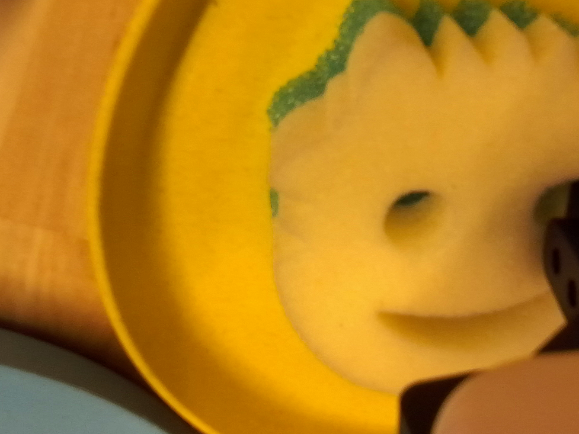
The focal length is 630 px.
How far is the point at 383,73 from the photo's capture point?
0.130m

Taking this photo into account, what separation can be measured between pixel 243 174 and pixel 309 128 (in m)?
0.036

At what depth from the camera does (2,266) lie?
0.187m

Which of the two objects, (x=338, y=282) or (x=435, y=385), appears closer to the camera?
(x=435, y=385)

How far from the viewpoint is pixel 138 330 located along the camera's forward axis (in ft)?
0.579

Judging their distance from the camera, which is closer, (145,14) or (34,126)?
(145,14)

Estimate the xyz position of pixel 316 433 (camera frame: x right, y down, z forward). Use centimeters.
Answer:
(1.0, 7.7, 22.2)

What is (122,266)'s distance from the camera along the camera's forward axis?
16.6 centimetres

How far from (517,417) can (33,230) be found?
148 millimetres

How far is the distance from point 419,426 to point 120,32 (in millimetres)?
111

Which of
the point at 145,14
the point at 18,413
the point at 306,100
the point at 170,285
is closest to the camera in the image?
the point at 145,14

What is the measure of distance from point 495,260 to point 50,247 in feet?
0.400

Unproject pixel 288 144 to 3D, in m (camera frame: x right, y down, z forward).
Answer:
(0.000, -0.016, 0.142)

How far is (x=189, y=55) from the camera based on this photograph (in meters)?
0.151

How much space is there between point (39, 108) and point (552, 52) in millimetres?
120

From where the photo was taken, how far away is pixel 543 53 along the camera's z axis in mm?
131

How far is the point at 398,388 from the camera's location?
0.551 ft

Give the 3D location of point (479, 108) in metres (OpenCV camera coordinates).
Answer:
(0.041, -0.024, 0.134)

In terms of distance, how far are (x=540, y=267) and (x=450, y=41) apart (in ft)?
0.207

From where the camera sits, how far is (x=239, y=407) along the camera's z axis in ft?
0.673

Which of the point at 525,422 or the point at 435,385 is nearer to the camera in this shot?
the point at 525,422

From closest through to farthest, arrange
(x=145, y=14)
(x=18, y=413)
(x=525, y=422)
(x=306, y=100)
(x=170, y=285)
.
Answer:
(x=525, y=422)
(x=145, y=14)
(x=306, y=100)
(x=170, y=285)
(x=18, y=413)

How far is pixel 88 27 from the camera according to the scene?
150mm
